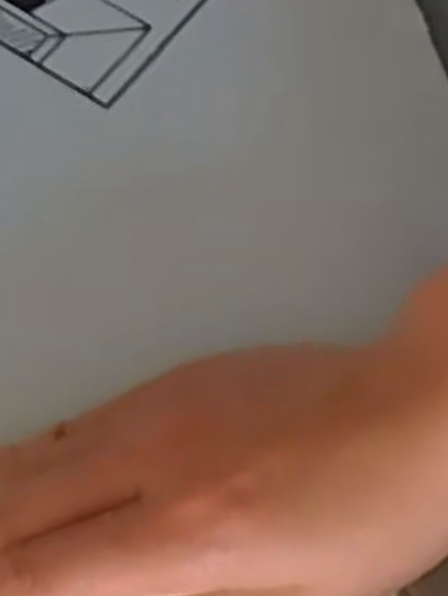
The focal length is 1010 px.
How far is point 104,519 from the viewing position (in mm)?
234

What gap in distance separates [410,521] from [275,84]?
0.176m

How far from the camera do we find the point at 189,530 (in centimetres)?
22.8

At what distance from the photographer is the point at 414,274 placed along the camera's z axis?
0.328 m

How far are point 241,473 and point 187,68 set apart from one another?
0.174 meters

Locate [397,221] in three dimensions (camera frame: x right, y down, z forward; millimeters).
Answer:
(57, -25, 336)

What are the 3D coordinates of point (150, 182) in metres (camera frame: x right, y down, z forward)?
(-0.025, -0.039, 0.342)

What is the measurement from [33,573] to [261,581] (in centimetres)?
5.1

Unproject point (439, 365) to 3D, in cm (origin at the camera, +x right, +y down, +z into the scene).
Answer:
(5.3, 1.6, 25.8)

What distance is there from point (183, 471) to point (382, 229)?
0.128 metres

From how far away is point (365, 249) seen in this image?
0.332 metres

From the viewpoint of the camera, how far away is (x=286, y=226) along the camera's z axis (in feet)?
1.111

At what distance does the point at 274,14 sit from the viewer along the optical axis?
380mm

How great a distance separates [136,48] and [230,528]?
0.193 metres

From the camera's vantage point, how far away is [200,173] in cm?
34.6

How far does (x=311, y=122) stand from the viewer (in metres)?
0.358

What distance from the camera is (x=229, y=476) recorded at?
0.773 feet
